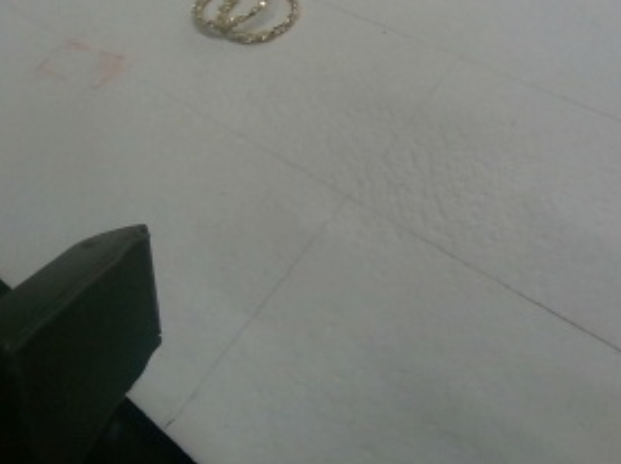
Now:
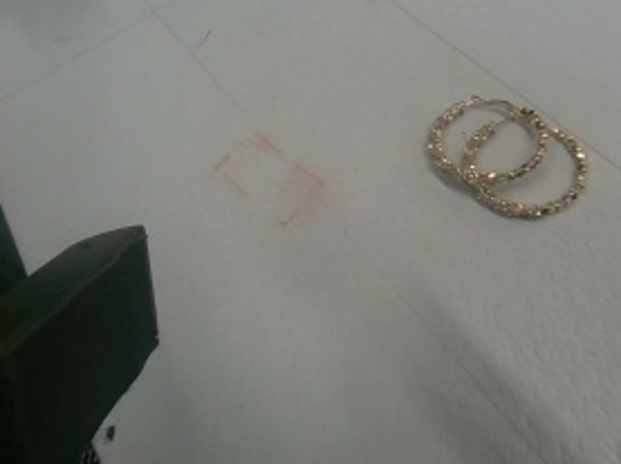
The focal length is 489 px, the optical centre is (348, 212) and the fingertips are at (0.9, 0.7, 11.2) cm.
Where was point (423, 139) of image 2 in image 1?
[189, 14]
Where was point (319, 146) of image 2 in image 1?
[115, 37]
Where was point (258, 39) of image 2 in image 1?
out of view
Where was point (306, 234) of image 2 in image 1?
[114, 89]
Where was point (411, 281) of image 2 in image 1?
[190, 95]
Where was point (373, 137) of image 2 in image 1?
[154, 22]
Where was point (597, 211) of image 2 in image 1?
[307, 27]
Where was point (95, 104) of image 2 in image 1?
out of view
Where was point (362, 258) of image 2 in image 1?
[155, 92]
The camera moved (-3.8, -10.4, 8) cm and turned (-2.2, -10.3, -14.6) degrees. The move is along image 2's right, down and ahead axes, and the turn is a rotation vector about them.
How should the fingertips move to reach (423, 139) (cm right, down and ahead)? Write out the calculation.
Same point in image 1: (189, 14)
Lens distortion: small
With the camera's turn undone = (189, 14) rotated by (2.2, 10.3, 14.6) degrees = (335, -24)
Parallax in y = -24 − 139 = -163 px
Pixels from centre = -24 − 212 = -236 px
Depth = (focal length × move down − pixels from centre × move ahead) / parallax = (489 × (-10.4) − (-236) × 8) / (-163) = (-5085.6 − (-1888)) / (-163) = -3197.6 / (-163) = 19.6 cm
Right of the camera = (x − centre x) × depth / focal length = (423 − 348) × 19.6 / 489 = 3.0 cm
Down from the camera = (y − centre y) × depth / focal length = (139 − 212) × 19.6 / 489 = -2.9 cm
Offset = (right, down, depth) − fingertips = (3.0, -2.9, 19.6) − (0.9, 0.7, 11.2) = (2.1, -3.6, 8.4) cm
Would closing now pinch that exact spot? no
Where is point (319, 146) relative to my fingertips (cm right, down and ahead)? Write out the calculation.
Same point in image 1: (115, 37)
Lens distortion: small
With the camera's turn undone = (115, 37) rotated by (2.2, 10.3, 14.6) degrees = (262, -14)
Parallax in y = -14 − 146 = -160 px
Pixels from centre = -14 − 212 = -226 px
Depth = (focal length × move down − pixels from centre × move ahead) / parallax = (489 × (-10.4) − (-226) × 8) / (-160) = (-5085.6 − (-1808)) / (-160) = -3277.6 / (-160) = 20.5 cm
Right of the camera = (x − centre x) × depth / focal length = (319 − 348) × 20.5 / 489 = -1.2 cm
Down from the camera = (y − centre y) × depth / focal length = (146 − 212) × 20.5 / 489 = -2.8 cm
Offset = (right, down, depth) − fingertips = (-1.2, -2.8, 20.5) − (0.9, 0.7, 11.2) = (-2.1, -3.5, 9.3) cm
Would closing now pinch that exact spot? no
